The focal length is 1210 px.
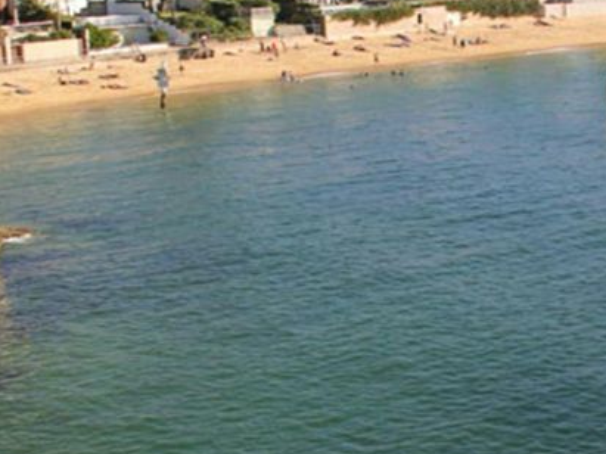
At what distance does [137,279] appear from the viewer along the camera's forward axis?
124ft

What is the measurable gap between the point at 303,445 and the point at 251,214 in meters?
22.0

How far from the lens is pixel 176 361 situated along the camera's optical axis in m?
30.1

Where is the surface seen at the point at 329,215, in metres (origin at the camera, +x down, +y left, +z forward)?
(-0.42, -0.99, 45.38)

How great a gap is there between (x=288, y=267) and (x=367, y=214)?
7803 mm

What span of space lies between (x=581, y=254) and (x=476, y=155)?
62.4ft

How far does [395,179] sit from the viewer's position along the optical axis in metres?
52.3

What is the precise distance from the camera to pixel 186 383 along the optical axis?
93.7 feet

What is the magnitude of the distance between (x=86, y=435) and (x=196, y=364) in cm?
454

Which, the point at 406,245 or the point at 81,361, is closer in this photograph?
the point at 81,361

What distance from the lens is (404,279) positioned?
3654cm

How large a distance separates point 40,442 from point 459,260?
16.8 meters

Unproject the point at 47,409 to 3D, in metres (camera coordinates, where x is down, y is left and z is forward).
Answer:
(4.05, 5.68, 27.35)

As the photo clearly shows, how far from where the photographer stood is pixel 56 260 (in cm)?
4033

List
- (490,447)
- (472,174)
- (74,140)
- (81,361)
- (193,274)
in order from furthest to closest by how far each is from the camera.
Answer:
(74,140) > (472,174) > (193,274) > (81,361) > (490,447)

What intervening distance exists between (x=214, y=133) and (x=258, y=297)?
1306 inches

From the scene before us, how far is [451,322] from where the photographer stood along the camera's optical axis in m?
32.2

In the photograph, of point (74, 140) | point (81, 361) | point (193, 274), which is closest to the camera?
point (81, 361)

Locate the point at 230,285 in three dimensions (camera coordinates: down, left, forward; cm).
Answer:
(175, 218, 3672)

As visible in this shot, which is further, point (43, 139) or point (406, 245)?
point (43, 139)

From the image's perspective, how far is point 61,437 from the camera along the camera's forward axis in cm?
2583

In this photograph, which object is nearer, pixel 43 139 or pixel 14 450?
pixel 14 450

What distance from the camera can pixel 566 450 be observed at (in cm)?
2404
